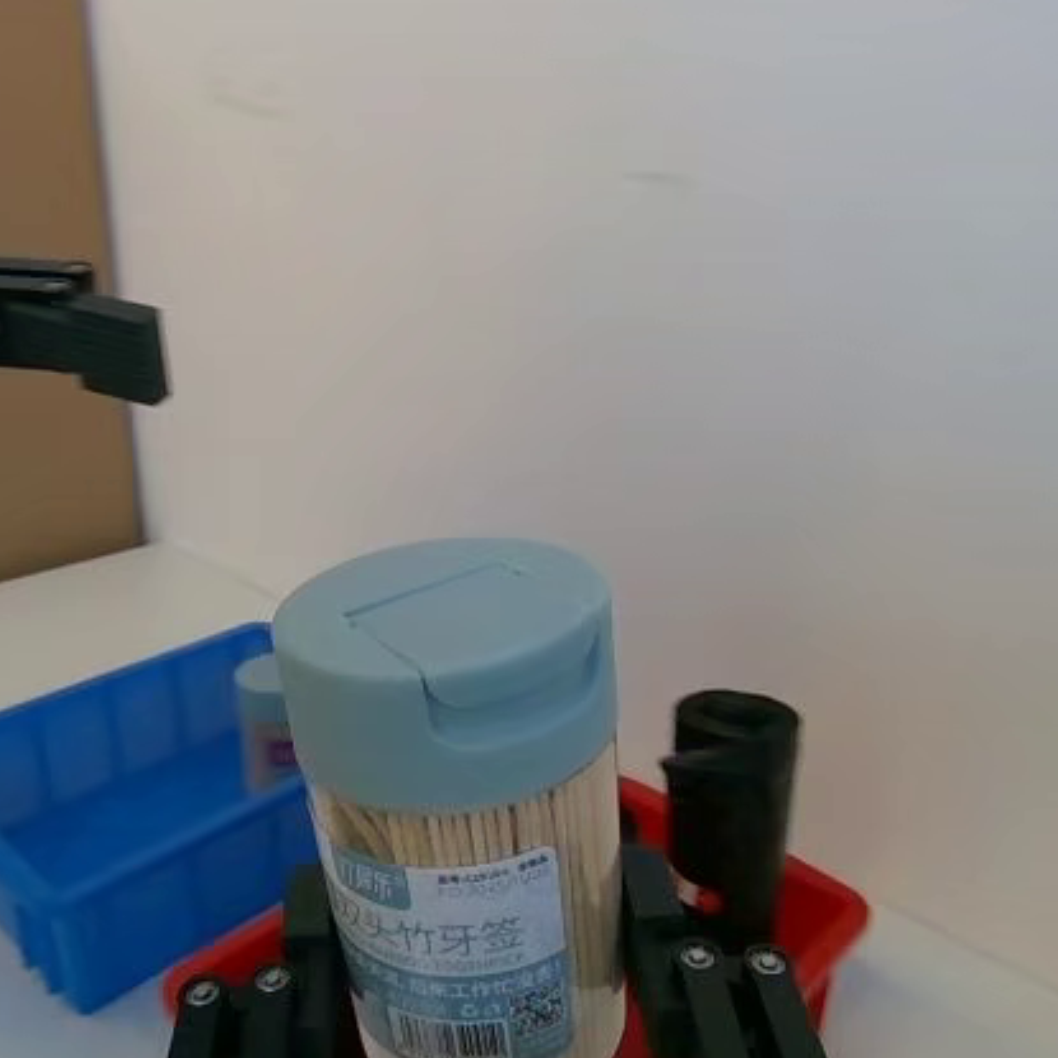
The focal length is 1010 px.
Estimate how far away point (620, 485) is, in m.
0.571
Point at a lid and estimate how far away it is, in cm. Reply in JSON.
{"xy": [444, 666], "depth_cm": 11.9}
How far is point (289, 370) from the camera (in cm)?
76.2
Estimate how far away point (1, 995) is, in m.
0.454
